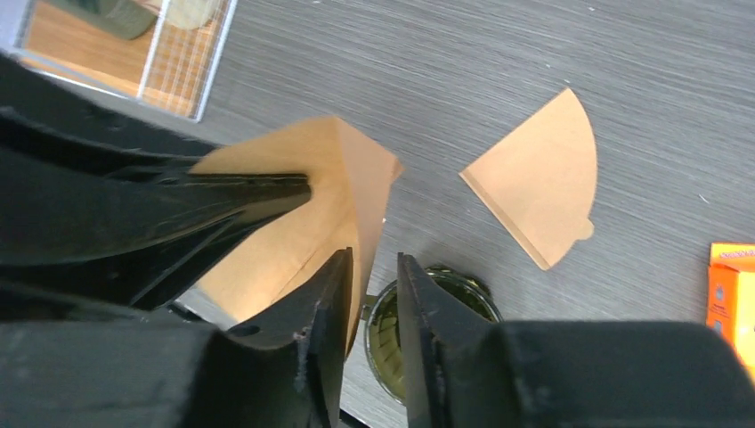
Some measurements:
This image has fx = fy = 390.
(1) If you stood in front of the camera, facing it, which way, right or left, would you turn your head to look straight at the brown paper filter near 533,177?
Solution: left
(2) For someone behind the camera facing the same way, is the orange sponge box near 732,256 on their left-hand side?
Solution: no
